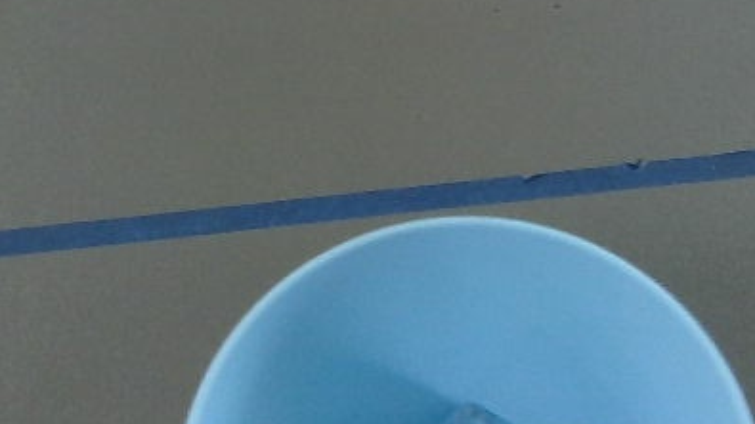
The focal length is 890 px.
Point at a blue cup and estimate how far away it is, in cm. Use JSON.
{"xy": [515, 318], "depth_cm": 15.3}
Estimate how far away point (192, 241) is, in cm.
25.3
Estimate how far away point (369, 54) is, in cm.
30.3
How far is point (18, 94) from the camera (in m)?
0.299
